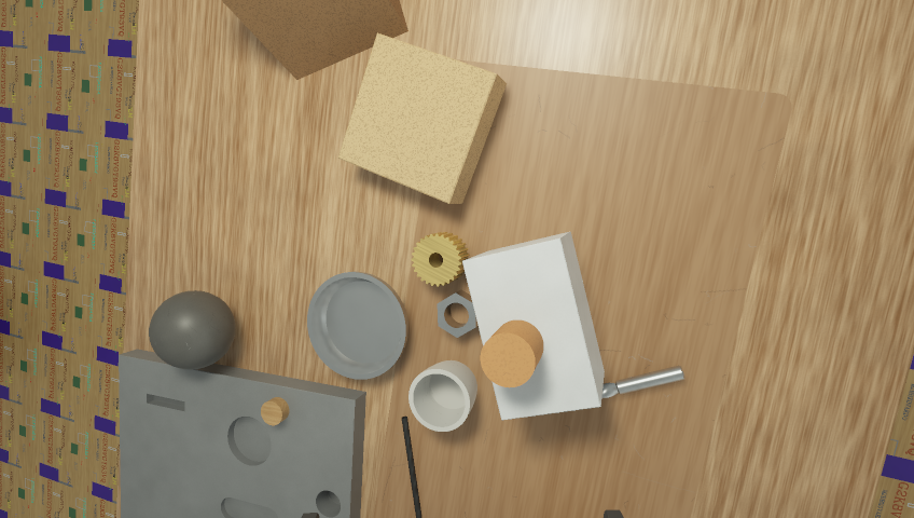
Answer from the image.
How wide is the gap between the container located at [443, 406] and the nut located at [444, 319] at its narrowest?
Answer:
2 centimeters
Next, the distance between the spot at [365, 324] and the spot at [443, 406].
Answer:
8 centimeters
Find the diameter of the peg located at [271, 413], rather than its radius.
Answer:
2 centimeters
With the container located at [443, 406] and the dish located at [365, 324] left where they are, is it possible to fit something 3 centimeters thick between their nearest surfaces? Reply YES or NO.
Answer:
NO
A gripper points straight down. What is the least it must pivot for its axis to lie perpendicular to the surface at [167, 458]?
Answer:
0 deg
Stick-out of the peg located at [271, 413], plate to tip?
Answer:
1 centimeter
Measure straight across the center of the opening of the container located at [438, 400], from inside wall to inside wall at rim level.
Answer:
3 centimeters
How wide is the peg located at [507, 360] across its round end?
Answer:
3 centimeters
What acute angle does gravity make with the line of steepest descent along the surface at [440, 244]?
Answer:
89 deg
